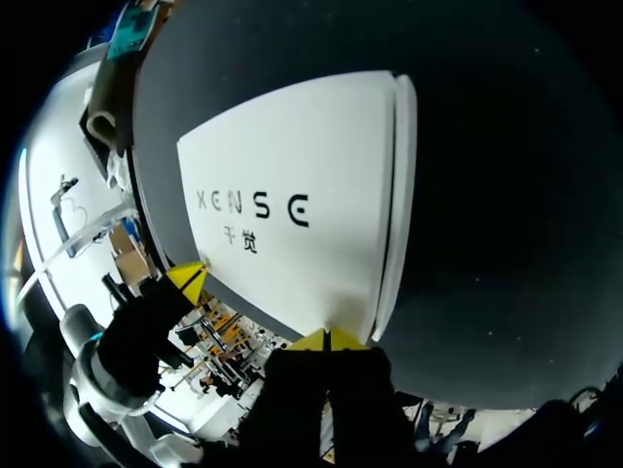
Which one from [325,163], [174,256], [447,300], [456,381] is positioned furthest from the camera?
[174,256]

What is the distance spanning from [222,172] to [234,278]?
0.277ft

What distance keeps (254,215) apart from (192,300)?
0.147 meters

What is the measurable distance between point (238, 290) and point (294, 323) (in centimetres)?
6.1

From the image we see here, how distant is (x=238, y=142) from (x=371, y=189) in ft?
0.240

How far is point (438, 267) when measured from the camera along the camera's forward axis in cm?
11.4

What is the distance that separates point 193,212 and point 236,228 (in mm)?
75

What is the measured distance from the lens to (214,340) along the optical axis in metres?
1.380

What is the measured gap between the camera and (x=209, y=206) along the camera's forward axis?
13.3cm

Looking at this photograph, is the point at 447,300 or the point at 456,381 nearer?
the point at 447,300

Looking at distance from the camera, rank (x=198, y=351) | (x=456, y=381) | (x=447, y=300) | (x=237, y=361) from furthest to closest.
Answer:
(x=198, y=351)
(x=237, y=361)
(x=456, y=381)
(x=447, y=300)

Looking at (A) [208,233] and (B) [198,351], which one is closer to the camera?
(A) [208,233]

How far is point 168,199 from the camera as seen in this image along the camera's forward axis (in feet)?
1.020

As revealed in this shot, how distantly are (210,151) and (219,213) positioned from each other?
4.4cm

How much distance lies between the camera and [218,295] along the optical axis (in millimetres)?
357

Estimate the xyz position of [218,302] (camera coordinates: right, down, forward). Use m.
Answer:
(-1.635, 0.827, 2.769)

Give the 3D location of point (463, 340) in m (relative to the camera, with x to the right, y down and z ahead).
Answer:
(0.111, 0.073, 0.124)

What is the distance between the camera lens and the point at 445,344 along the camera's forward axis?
13.5 cm

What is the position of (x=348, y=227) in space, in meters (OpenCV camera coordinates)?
(0.010, -0.008, 0.079)

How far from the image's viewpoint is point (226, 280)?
16.4cm

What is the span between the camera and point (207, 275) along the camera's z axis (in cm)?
33.6

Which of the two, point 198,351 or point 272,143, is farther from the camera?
point 198,351

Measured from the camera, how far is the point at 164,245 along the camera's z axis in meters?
0.491
